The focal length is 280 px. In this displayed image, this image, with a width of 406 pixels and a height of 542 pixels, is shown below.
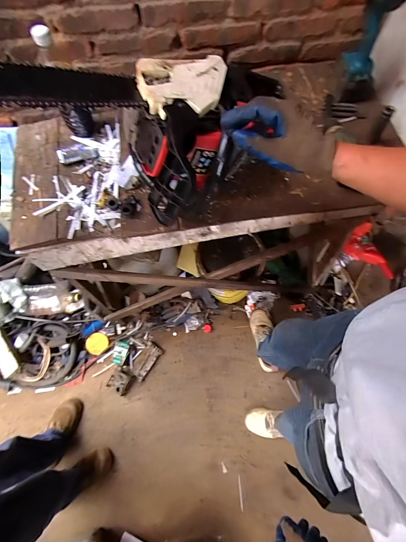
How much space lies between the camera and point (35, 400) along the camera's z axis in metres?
1.268

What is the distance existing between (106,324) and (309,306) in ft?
3.178

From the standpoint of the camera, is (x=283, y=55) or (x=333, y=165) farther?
(x=283, y=55)

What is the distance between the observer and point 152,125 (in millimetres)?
472

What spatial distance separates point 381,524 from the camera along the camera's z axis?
28.1 cm

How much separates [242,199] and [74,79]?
37.1cm

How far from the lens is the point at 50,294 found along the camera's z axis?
1.288m

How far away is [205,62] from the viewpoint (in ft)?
1.693

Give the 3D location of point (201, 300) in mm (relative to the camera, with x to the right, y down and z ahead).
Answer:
(-7, 140, 1350)

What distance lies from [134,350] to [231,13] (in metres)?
1.291

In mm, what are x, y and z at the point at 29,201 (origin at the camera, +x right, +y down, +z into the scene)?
(-416, -167, 673)

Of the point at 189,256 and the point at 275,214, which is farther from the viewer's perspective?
the point at 189,256

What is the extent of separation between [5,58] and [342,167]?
40.56 inches

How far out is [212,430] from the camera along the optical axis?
1.194 m

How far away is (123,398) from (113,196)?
0.963 meters

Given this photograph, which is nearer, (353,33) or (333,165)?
(333,165)

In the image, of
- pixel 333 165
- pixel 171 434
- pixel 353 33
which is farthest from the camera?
pixel 171 434

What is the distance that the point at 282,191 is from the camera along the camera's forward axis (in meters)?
0.631

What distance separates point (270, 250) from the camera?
2.846 feet

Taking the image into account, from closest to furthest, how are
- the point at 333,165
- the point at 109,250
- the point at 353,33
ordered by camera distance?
1. the point at 333,165
2. the point at 109,250
3. the point at 353,33

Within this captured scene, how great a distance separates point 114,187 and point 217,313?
85.6cm

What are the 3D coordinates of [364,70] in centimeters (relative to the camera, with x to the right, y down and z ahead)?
(37.7, -46.6, 65.2)

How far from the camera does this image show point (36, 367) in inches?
50.38
